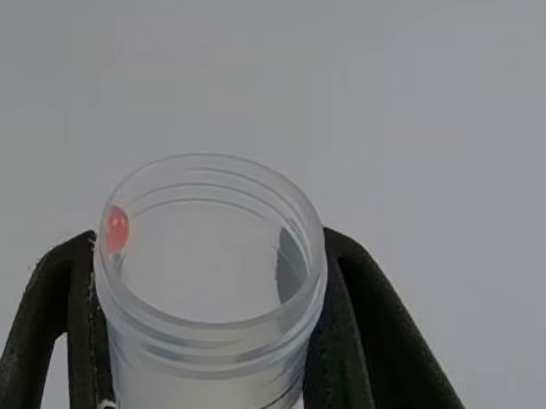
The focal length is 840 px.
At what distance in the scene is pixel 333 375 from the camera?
134 millimetres

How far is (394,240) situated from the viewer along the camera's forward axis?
1.298 ft

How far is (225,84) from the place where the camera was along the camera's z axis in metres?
0.405

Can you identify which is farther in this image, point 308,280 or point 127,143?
point 127,143

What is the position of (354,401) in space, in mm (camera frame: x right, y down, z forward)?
(12, 30, 126)

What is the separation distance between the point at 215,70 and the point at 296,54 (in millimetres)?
40

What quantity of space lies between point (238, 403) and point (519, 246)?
28.2 cm

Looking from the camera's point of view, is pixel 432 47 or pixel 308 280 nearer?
pixel 308 280

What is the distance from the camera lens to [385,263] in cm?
39.2

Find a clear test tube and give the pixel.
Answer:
(206, 371)

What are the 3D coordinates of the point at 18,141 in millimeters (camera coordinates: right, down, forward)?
(-118, -30, 377)

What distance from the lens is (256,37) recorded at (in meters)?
0.415

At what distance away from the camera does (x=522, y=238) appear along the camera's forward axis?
1.337 ft

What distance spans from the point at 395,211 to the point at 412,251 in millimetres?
20

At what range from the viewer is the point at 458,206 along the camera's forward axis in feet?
1.335

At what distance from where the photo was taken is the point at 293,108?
1.336ft

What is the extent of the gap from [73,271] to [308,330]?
4.6 centimetres
